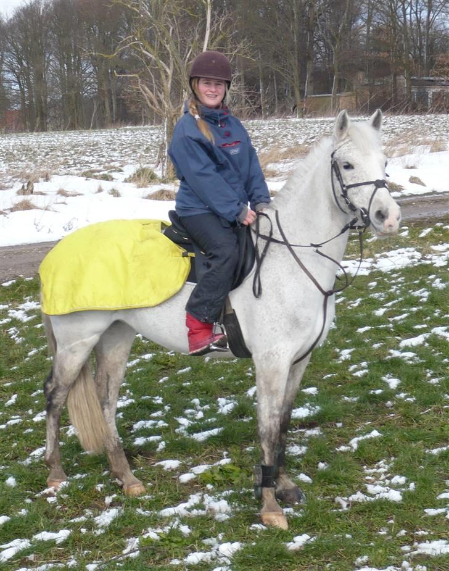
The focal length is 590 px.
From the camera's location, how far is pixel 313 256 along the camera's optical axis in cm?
366

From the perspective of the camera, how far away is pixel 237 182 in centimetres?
389

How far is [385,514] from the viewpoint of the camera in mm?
3586

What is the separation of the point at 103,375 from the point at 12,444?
110 cm

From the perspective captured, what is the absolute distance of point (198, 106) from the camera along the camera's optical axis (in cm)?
372

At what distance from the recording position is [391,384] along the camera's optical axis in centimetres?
539

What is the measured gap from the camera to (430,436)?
14.5ft

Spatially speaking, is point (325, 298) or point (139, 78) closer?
point (325, 298)

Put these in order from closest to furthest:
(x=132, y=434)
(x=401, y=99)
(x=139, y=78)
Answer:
(x=132, y=434) → (x=139, y=78) → (x=401, y=99)

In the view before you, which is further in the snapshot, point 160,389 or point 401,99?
point 401,99

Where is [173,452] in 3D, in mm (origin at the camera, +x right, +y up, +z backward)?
(-394, -1289, -4590)

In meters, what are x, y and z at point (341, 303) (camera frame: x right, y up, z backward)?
(1.53, -0.23, -7.71)

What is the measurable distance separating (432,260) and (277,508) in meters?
6.29

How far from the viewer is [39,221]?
1198 centimetres

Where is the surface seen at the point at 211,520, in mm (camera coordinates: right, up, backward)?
(-79, -1458, -3688)

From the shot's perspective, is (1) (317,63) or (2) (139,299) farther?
(1) (317,63)

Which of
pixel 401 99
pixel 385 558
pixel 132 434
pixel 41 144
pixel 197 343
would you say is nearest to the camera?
pixel 385 558

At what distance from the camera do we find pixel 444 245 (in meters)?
9.78

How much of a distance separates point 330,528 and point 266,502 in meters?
0.41

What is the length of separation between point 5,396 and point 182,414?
5.99 ft

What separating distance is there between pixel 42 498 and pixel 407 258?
22.6 ft

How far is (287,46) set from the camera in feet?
145

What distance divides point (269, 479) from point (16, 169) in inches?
622
